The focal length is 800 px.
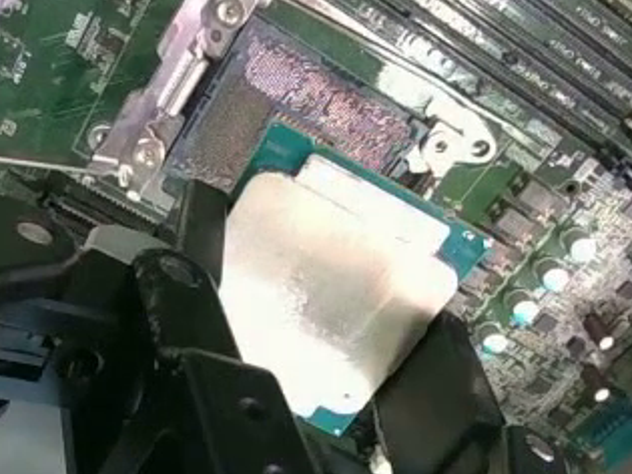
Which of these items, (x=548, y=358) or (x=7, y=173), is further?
(x=548, y=358)

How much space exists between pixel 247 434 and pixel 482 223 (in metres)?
0.182

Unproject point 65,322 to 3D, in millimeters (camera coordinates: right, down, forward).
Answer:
(-32, 11, 99)

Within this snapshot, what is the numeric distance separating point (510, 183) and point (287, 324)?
12.4cm

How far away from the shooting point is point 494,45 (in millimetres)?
228

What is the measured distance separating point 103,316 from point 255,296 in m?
0.043

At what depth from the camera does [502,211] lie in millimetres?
246

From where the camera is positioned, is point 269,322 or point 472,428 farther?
point 269,322

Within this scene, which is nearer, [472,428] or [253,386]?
[253,386]

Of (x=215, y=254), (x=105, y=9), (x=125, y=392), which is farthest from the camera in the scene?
(x=105, y=9)

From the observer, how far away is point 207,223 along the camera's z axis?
0.427ft

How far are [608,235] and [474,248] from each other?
13.0 cm

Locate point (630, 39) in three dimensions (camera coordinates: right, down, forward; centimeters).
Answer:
(8.5, -5.3, 22.8)

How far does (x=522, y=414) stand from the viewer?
289 millimetres

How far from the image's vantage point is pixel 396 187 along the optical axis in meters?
0.139

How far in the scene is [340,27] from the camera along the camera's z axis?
8.71 inches

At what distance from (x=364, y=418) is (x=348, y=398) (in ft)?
0.427

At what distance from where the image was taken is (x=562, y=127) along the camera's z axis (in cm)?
23.8

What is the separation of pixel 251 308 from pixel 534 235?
137 mm

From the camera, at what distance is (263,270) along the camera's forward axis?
5.52 inches

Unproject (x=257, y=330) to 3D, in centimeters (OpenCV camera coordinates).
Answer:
(-1.1, 1.7, 14.5)

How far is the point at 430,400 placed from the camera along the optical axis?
0.452 feet

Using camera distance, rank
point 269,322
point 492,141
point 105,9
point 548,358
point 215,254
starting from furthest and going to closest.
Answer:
1. point 548,358
2. point 492,141
3. point 105,9
4. point 269,322
5. point 215,254
